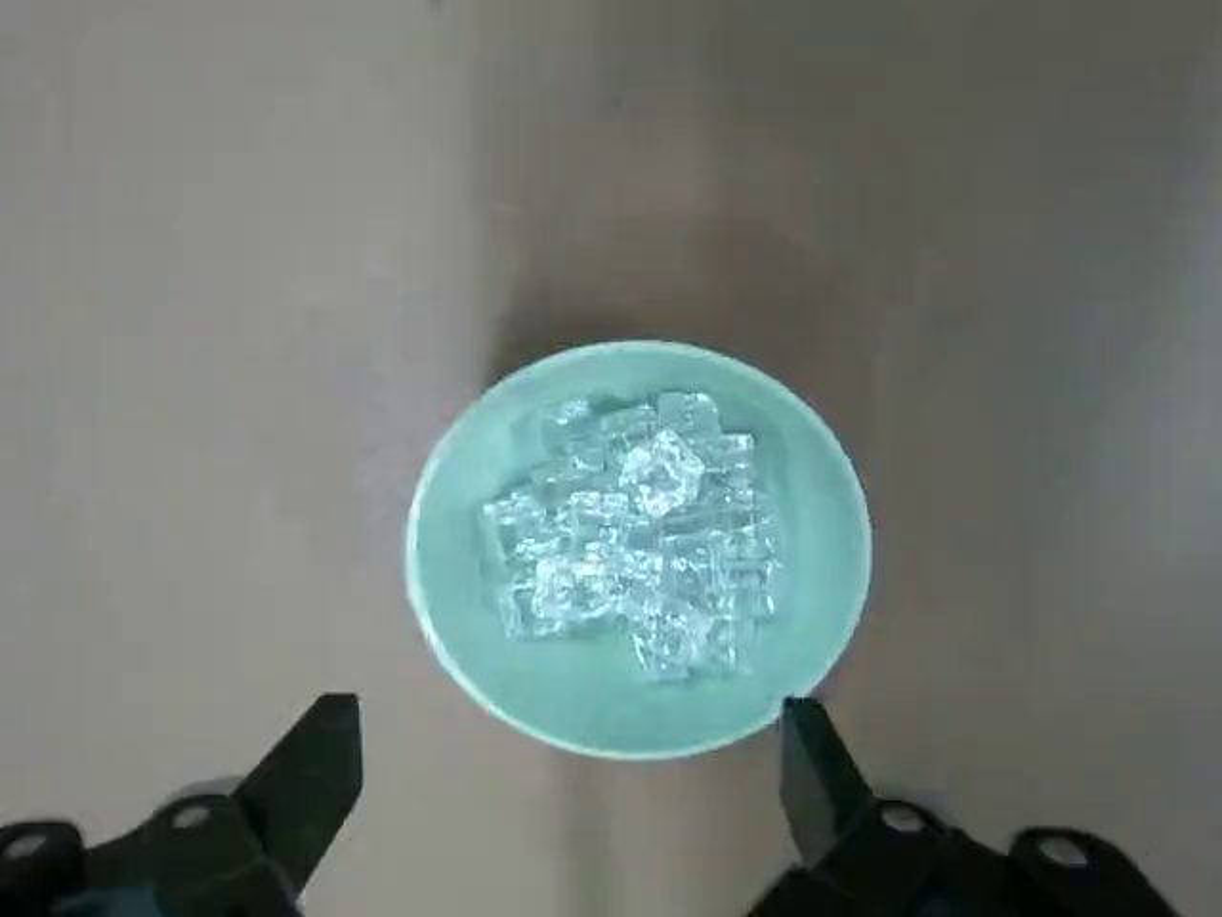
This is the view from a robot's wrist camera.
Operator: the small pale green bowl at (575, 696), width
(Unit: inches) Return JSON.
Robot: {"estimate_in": 5.4}
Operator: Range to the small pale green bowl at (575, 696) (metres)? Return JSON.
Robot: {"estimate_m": 0.251}
